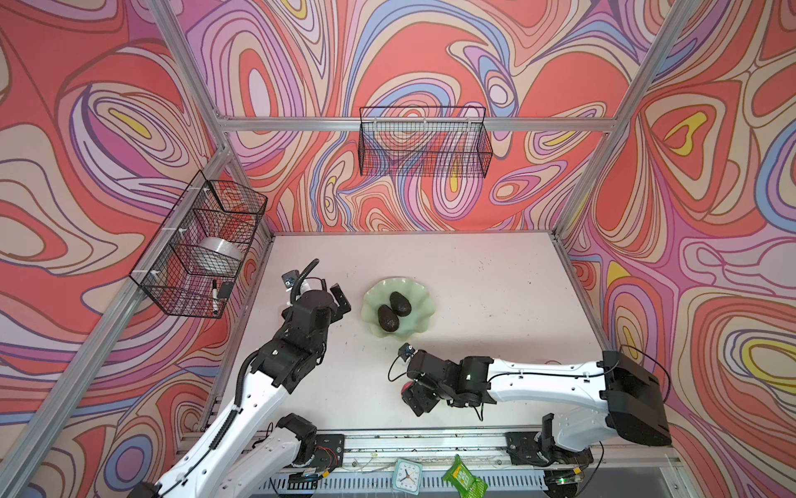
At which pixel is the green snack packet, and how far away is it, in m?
(457, 470), 0.711 m
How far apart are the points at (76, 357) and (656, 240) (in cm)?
127.1
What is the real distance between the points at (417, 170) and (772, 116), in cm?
81.4
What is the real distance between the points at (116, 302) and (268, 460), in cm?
42.4
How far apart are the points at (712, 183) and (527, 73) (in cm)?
51.7
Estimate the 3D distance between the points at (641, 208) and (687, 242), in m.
0.169
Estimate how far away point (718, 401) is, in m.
0.645
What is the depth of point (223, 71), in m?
0.818
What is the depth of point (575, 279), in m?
1.157
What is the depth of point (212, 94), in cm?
85.6
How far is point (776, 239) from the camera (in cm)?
54.5
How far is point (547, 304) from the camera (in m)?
1.032
